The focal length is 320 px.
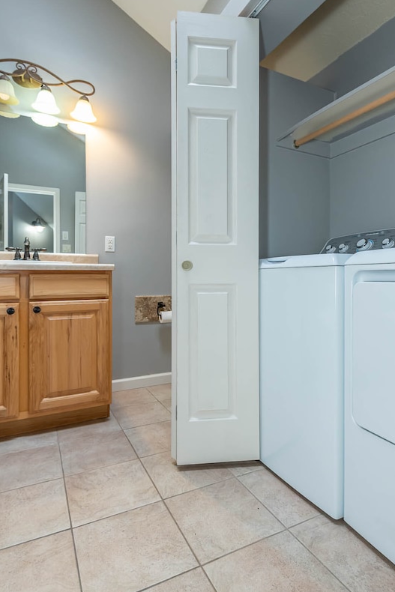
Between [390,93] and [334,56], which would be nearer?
[390,93]

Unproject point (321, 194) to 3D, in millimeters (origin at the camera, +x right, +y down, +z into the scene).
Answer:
(760, -622, 1930)

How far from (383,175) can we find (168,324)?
1.73 metres

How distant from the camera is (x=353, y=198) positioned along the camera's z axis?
1837 mm

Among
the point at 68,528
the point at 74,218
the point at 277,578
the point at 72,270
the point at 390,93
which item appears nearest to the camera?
the point at 277,578

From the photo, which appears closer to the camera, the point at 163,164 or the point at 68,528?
the point at 68,528

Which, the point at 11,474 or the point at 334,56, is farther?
the point at 334,56

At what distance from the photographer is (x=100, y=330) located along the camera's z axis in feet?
6.23

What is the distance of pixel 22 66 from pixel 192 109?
1429 mm

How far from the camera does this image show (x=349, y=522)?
1071 millimetres

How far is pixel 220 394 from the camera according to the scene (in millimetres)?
1441

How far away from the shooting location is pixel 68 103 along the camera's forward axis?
219 centimetres

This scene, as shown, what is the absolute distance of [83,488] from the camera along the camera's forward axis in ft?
4.34

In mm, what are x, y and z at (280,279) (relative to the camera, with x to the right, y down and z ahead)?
(345, -69, 1325)

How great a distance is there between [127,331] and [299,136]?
1725 mm

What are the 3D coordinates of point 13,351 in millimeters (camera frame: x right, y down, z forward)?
(-942, 279, 1672)

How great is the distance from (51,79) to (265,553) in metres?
2.75

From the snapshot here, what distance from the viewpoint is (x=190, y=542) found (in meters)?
1.04

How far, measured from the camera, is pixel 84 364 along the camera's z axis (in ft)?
6.08

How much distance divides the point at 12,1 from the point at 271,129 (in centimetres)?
186

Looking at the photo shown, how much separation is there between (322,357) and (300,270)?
1.07 feet

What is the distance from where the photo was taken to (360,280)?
102 centimetres

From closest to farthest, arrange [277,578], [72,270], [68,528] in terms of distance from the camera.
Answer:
[277,578], [68,528], [72,270]
